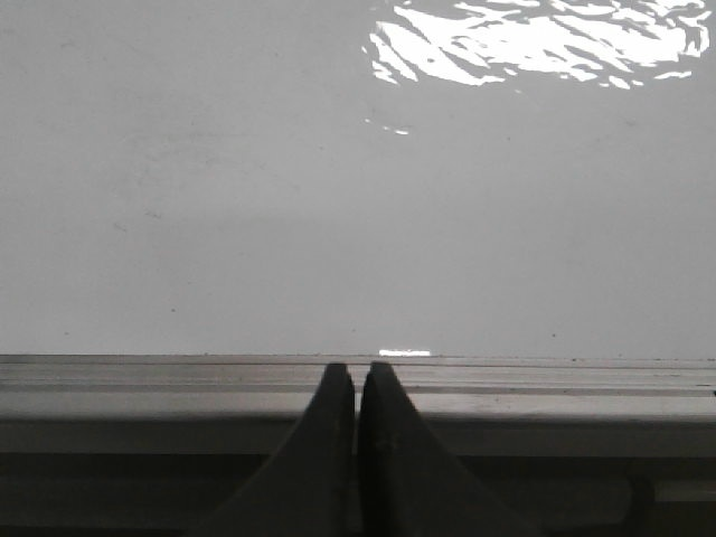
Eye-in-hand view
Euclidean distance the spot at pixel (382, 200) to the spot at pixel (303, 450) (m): 0.108
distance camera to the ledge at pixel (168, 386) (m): 0.161
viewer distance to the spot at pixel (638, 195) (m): 0.178
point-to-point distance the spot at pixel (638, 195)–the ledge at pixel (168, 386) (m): 0.157
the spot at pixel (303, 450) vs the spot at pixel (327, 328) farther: spot at pixel (327, 328)
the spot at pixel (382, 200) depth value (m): 0.177
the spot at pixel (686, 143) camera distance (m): 0.183
